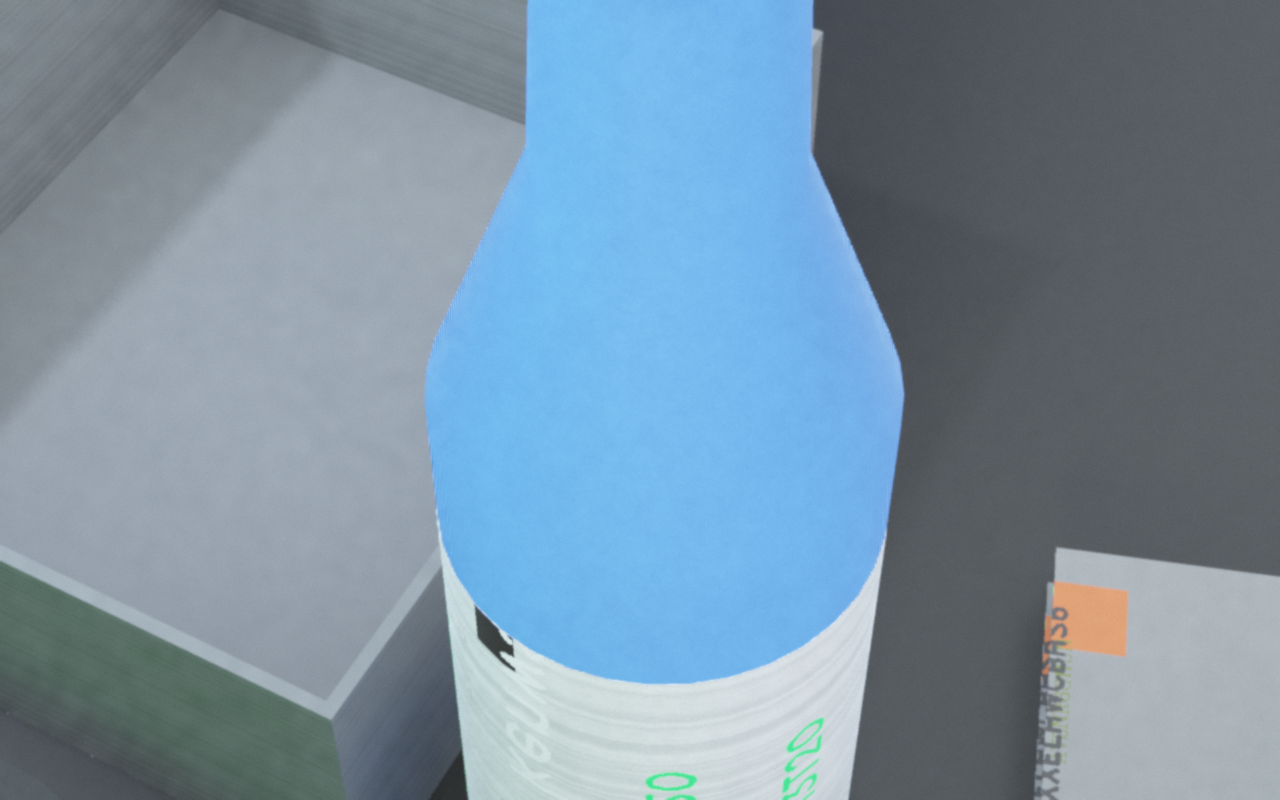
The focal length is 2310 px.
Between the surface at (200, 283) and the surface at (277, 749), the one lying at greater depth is the surface at (200, 283).
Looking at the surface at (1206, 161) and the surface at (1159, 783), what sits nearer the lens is the surface at (1159, 783).
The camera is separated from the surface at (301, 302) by 48 centimeters.
